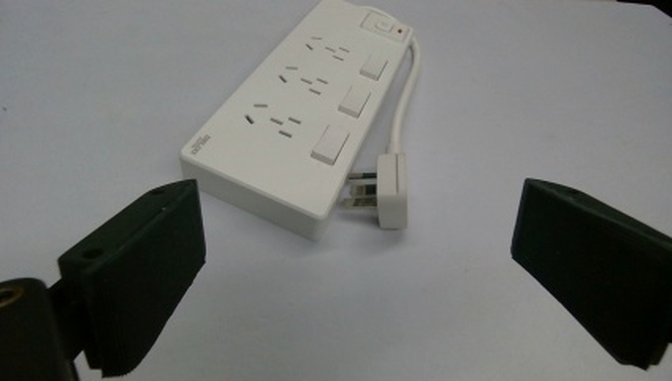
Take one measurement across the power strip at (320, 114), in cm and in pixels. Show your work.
True size ≈ 8.4 cm
Edge pixels: (247, 80), (365, 135)
Apparent size = √((365 − 247)² + (135 − 80)²) = 130 px
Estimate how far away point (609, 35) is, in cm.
42.7
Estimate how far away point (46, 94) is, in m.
0.214
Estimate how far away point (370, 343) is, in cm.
16.7
